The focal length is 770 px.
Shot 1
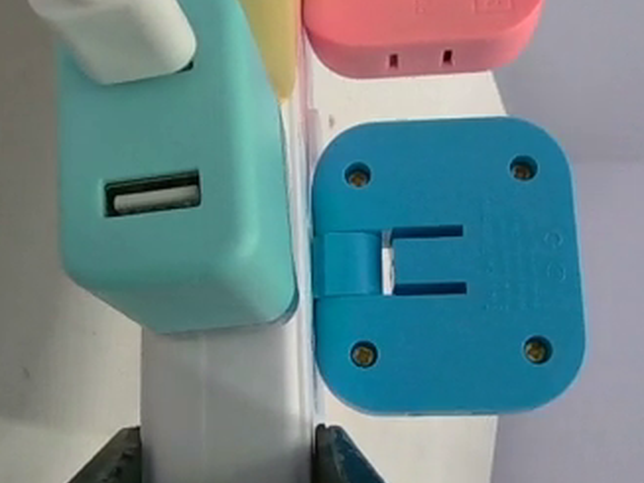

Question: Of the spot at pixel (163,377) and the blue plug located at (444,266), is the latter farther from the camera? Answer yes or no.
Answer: yes

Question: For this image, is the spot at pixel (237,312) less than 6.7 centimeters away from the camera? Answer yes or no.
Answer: no

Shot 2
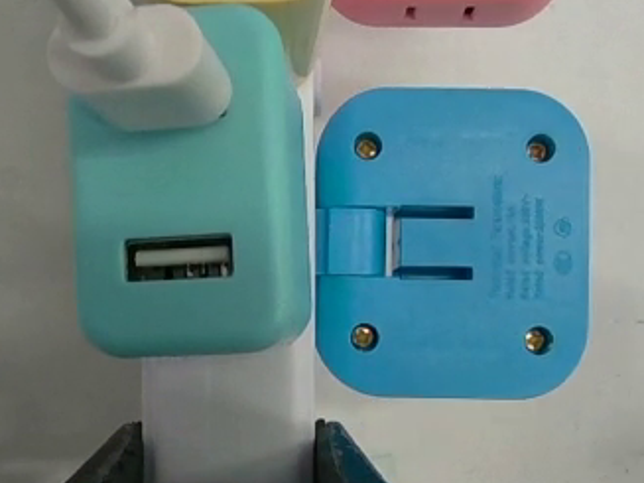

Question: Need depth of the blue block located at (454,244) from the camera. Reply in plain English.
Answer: Roughly 16.1 centimeters from the viewpoint.

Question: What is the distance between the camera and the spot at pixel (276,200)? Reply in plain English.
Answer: Around 10.6 centimeters.

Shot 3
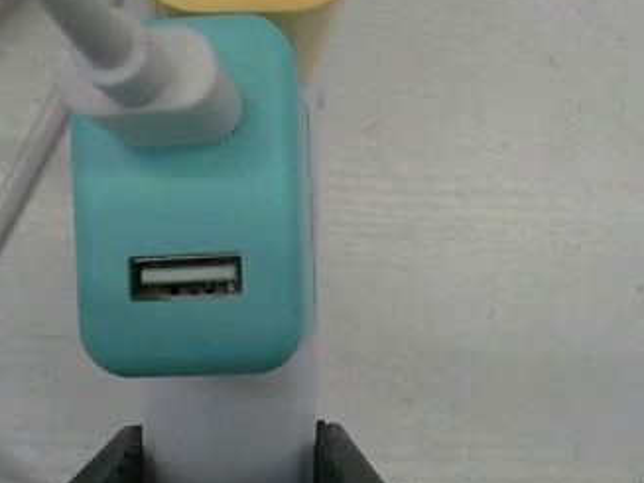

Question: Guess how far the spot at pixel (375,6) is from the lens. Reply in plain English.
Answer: I'd estimate 21.9 centimeters.

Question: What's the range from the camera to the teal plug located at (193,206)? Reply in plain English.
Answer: The camera is 10.3 centimeters from the teal plug located at (193,206).

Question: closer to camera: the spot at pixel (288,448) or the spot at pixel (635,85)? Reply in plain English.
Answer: The spot at pixel (288,448) is nearer the lens.

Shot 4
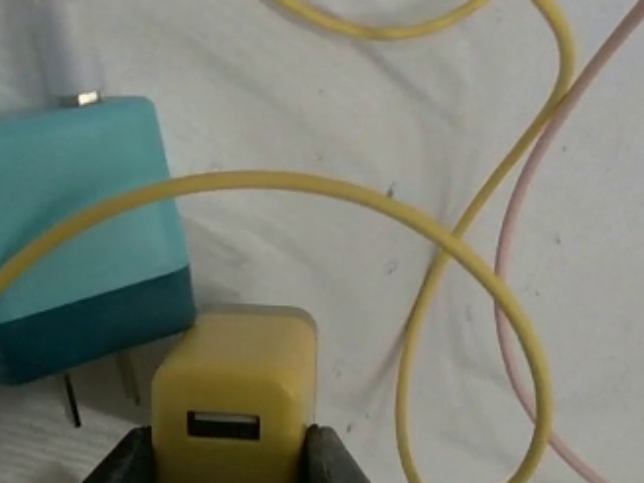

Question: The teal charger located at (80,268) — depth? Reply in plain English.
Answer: Around 13.0 centimeters.

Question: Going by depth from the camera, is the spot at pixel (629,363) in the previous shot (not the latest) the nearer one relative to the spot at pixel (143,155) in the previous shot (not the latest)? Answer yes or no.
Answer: no

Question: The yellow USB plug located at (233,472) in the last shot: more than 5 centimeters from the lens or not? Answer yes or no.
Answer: yes

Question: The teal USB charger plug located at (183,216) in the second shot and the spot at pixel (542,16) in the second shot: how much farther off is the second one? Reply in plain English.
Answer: Just about 21.0 centimeters.

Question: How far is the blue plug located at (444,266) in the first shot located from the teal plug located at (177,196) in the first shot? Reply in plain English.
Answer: Somewhere around 7.4 centimeters.

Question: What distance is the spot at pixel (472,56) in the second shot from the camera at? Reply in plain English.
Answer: Around 28.4 centimeters.

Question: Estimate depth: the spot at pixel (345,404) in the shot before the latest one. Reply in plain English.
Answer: Estimated at 20.8 centimeters.

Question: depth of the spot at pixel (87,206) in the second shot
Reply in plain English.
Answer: 10.3 centimeters.

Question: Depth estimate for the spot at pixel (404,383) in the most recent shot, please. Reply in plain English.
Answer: Maybe 20.9 centimeters.

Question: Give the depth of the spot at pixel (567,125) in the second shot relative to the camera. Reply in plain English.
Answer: Maybe 16.6 centimeters.

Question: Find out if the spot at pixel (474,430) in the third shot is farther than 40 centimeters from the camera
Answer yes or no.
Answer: no

